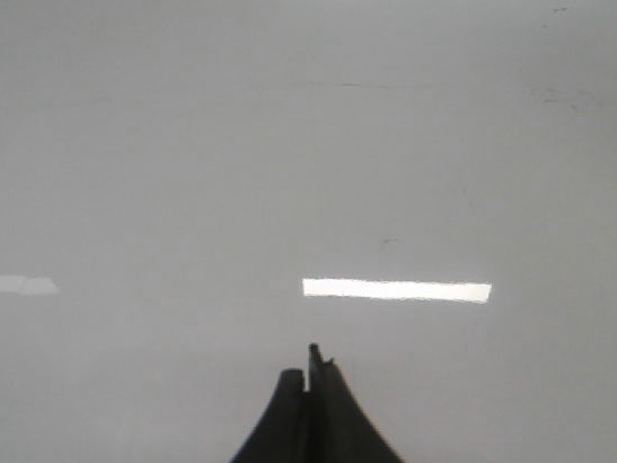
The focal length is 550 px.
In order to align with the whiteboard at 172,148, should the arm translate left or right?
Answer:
left
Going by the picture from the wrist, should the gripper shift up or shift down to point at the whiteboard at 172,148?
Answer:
up
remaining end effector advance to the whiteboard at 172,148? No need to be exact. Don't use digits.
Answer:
twenty-six centimetres
